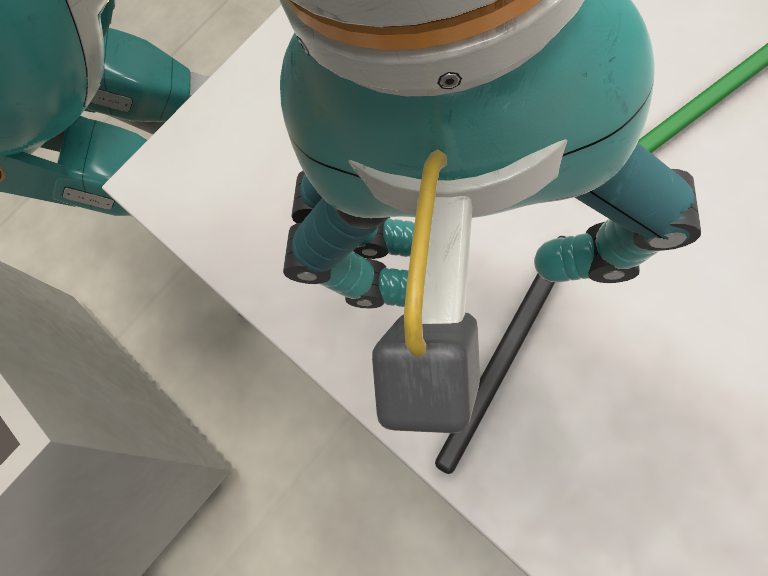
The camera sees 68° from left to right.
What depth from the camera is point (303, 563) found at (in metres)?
1.13

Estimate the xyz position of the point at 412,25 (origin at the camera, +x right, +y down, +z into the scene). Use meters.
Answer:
(0.004, -0.041, 0.088)

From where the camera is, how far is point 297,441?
1.23 meters

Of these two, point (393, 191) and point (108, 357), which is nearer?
point (393, 191)

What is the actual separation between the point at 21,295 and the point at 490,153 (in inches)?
50.39

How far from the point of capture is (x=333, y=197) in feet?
0.49

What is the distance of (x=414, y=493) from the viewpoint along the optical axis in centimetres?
113.4

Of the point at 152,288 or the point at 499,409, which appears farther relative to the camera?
the point at 152,288

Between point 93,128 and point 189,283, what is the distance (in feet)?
2.15

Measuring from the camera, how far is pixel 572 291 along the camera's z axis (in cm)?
34.4

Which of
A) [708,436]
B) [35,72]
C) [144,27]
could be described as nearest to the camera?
[708,436]

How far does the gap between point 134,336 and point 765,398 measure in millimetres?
1395

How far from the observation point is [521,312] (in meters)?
0.34

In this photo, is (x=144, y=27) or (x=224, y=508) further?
(x=144, y=27)

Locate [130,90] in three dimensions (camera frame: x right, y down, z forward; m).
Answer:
(-0.403, -0.314, 0.905)

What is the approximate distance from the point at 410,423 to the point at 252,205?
344 mm

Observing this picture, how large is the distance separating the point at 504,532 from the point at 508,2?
283mm

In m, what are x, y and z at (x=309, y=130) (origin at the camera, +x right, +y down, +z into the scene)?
(-0.018, -0.037, 0.134)

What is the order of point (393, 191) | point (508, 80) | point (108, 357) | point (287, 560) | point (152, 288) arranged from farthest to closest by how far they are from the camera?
point (152, 288) > point (108, 357) > point (287, 560) > point (393, 191) > point (508, 80)

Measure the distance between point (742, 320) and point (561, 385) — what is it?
0.10 m

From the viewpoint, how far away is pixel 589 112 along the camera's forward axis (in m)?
0.12

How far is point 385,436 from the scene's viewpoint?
33.8cm

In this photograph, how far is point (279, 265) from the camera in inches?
15.68
